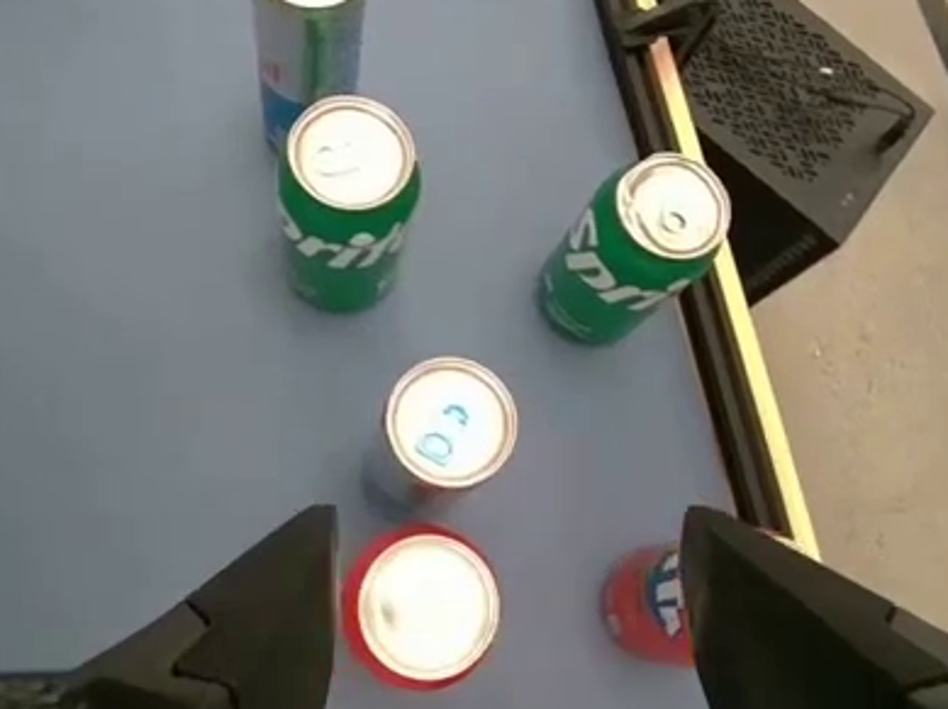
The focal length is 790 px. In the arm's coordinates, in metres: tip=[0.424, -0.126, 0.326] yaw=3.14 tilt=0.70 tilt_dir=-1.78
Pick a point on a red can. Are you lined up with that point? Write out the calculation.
Red can: at (422, 605)
Where the gripper would land, going straight down: (383, 625)
Error right in the image: about 0.015 m
Error up in the image: about 0.008 m
Image right, in the arm's axes = (cos(yaw), sin(yaw)) = (cos(3.14), sin(3.14)) = (-1.000, 0.002)
Image up, in the arm's axes = (-sin(yaw), cos(yaw)) = (-0.002, -1.000)
Move = error right * image right + error up * image up = 0.015 * (-1.000, 0.002) + 0.008 * (-0.002, -1.000) = (-0.015, -0.008) m
Target = tip + move = (0.424, -0.126) + (-0.015, -0.008) = (0.409, -0.134) m
Distance to move = sqrt((-0.015)^2 + (-0.008)^2) = 0.017 m
Lined up (within 0.02 m)? 0.017 < 0.02, so yes
